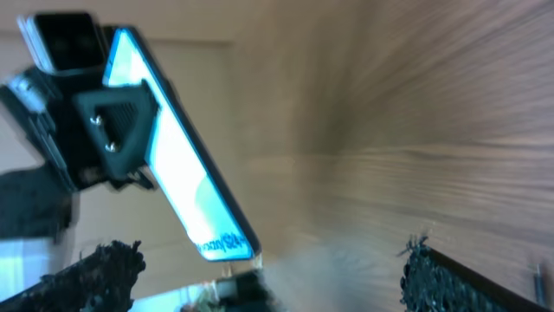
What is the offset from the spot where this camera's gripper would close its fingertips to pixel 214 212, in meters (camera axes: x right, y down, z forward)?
(-0.036, 0.000, 0.075)

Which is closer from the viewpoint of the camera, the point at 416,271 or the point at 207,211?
the point at 416,271

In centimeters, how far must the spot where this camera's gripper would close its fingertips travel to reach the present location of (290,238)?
58.8

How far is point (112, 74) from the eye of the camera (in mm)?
181

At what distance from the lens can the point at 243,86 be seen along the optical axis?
0.85 meters

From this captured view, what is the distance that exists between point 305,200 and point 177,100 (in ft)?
1.42

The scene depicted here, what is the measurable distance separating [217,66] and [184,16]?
0.763ft

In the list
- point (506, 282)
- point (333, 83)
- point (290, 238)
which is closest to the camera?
point (506, 282)

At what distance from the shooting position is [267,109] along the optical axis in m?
0.69

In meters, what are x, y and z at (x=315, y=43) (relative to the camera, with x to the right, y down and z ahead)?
(0.068, -0.184, 0.464)

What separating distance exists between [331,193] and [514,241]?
0.27m

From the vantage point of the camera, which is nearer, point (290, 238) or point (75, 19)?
point (75, 19)

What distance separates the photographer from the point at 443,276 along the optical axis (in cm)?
7.6

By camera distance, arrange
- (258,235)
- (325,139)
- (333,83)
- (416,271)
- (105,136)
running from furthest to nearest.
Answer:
(258,235)
(325,139)
(333,83)
(105,136)
(416,271)

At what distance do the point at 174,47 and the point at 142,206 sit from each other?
0.51m

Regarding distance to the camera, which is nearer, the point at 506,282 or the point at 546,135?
the point at 546,135

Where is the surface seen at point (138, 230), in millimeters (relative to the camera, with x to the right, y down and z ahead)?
(-398, 222, 815)

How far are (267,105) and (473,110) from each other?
1.629 feet

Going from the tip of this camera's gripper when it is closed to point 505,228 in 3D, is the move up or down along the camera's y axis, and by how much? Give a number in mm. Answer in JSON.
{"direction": "down", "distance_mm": 26}

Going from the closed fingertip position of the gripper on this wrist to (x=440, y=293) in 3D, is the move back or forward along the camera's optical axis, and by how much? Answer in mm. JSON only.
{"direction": "back", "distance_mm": 17}

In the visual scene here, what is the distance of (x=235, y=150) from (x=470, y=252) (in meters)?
0.77

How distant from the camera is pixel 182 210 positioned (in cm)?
20.1

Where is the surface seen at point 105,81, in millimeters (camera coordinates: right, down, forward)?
(-115, -50, 190)

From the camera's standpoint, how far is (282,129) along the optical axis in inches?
24.50

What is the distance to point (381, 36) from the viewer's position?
332 millimetres

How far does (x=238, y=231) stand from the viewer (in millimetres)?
160

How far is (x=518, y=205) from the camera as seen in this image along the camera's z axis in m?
0.22
